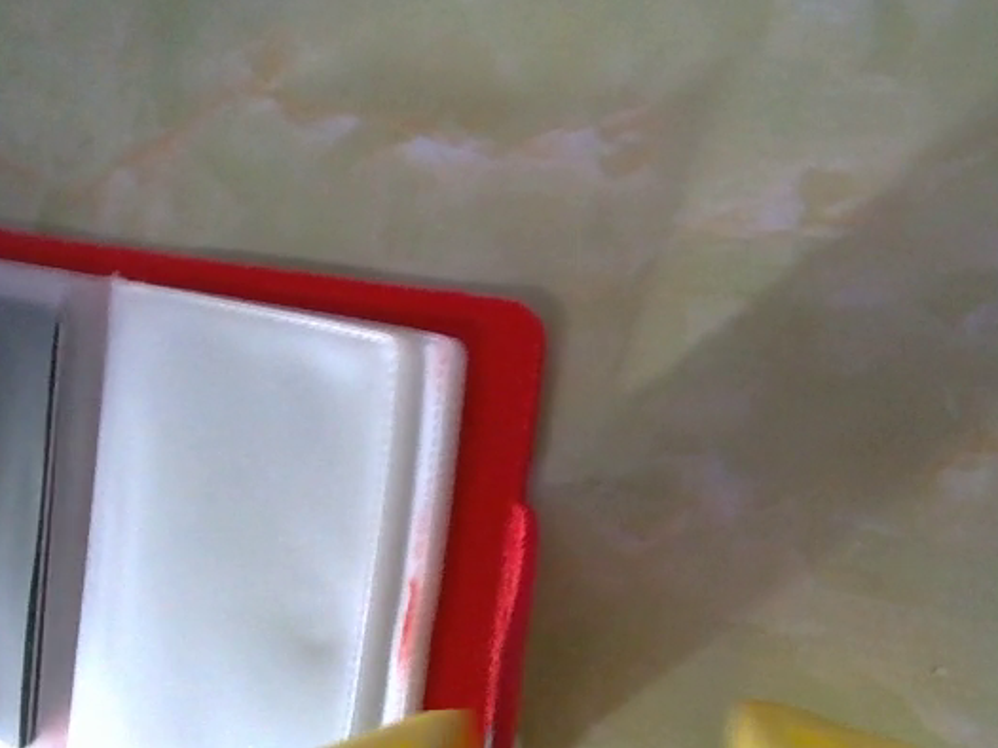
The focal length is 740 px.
**Question:** Horizontal centring check: should the grey VIP card move left or right, with the camera held still?
**Answer:** Right

**Question:** Versus the grey VIP card, is the card holder at (276, 443) further right or further left in the image?
**Answer:** Right

**Question:** Given the card holder at (276, 443), is the grey VIP card down or up from it in the picture?
**Answer:** Up

